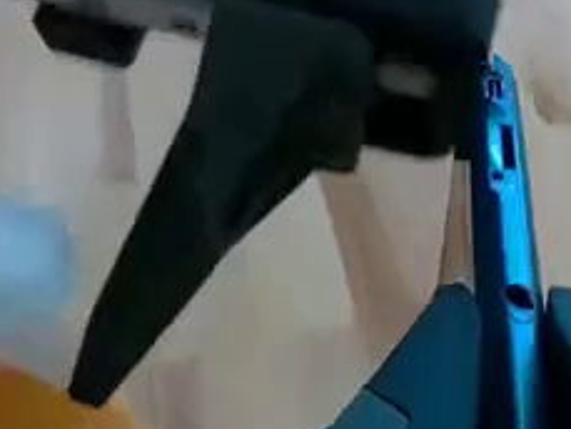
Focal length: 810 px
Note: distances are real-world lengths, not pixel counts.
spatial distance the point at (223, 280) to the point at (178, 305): 0.254 m
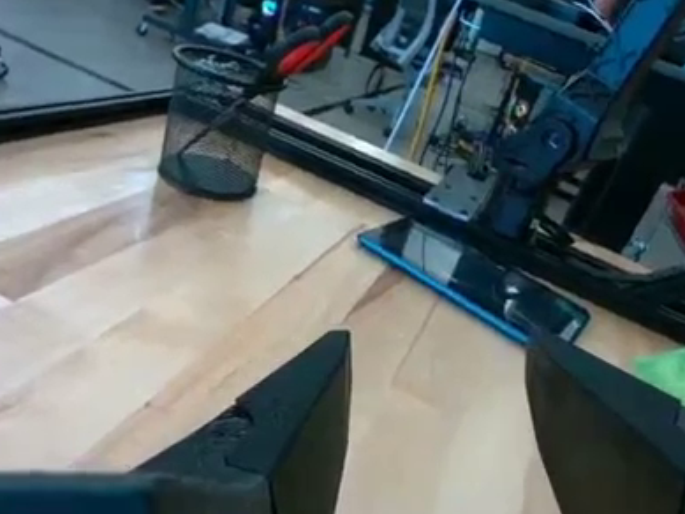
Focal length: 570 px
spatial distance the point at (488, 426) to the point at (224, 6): 3.981 m
